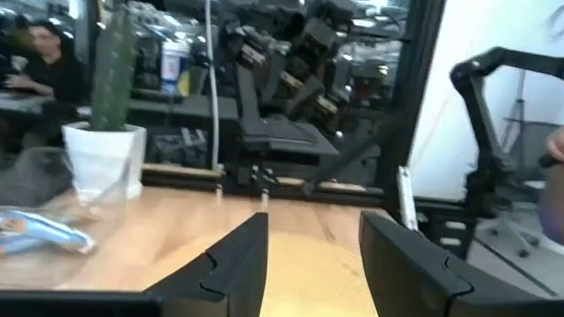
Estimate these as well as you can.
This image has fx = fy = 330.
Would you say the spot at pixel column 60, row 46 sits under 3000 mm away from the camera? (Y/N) Y
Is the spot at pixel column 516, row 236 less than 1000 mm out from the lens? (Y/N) N
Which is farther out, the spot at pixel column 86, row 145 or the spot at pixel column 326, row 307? spot at pixel column 86, row 145
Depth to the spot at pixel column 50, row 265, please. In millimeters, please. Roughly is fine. 435
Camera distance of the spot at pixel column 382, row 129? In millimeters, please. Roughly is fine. 804
